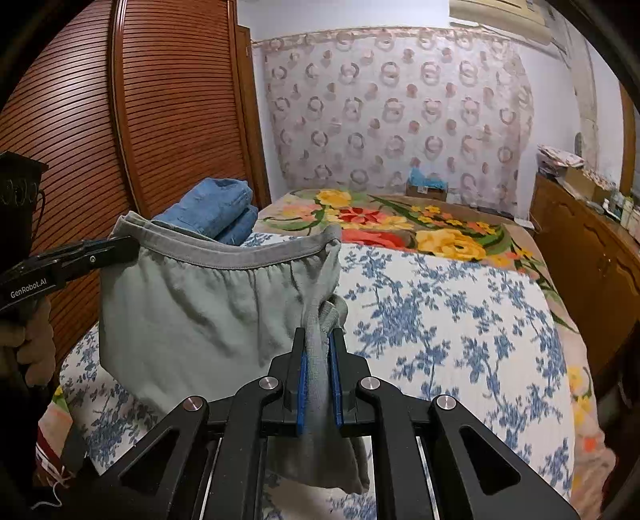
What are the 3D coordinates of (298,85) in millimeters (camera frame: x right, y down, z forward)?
(-161, -1544, 1683)

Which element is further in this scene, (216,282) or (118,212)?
(118,212)

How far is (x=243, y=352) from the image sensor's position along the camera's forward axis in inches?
6.14

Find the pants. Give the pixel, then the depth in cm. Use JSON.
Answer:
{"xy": [192, 304], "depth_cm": 16.0}

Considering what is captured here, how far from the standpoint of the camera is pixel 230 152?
120.7 centimetres

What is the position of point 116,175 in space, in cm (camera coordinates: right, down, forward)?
(-71.2, -34.4, 63.5)

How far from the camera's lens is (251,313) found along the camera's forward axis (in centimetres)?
15.7

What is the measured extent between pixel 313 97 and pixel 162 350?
2148 millimetres

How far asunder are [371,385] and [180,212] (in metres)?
0.44

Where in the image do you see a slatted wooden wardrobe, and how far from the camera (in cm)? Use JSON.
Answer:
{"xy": [160, 120], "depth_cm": 73.8}

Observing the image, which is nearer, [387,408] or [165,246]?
[387,408]

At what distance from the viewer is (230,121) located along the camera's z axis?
44.78 inches

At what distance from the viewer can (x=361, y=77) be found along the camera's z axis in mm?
1503

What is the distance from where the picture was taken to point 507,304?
28.5 centimetres

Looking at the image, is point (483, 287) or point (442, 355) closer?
point (442, 355)

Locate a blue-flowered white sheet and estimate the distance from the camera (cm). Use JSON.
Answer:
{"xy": [440, 320], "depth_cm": 27.8}

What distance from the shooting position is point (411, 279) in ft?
1.13

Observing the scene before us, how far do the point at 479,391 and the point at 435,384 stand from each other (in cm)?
4.9

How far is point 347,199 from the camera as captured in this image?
1.42 m

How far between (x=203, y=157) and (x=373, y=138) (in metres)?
1.31
